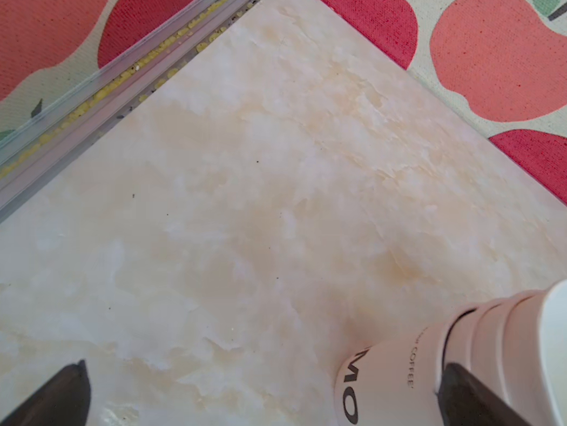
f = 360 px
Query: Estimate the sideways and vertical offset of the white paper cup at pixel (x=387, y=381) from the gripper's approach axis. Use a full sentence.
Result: The in-plane displacement from the gripper axis to the white paper cup at pixel (x=387, y=381) amounts to 2.7 in right and 3.9 in down.
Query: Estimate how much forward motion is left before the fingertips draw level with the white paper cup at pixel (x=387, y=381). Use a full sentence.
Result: The fingertips would draw level with the white paper cup at pixel (x=387, y=381) after a forward move of 2.7 in.
